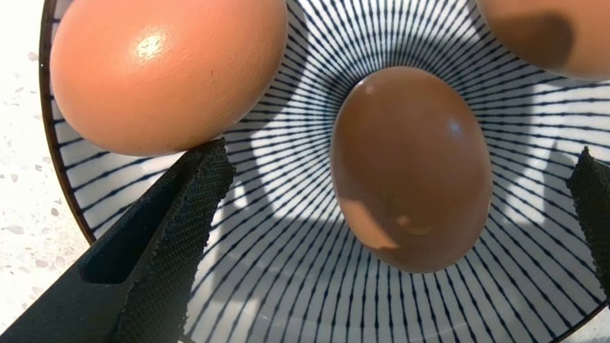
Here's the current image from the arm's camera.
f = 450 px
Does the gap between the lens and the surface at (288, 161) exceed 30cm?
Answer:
Nope.
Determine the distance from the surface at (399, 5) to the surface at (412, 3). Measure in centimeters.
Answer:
0.4cm.
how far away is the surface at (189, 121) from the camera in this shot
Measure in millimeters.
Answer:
105mm.
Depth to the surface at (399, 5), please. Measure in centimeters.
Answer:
13.5cm.
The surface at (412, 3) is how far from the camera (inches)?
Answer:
5.3in.
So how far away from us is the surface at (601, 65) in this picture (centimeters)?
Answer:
10.6cm.
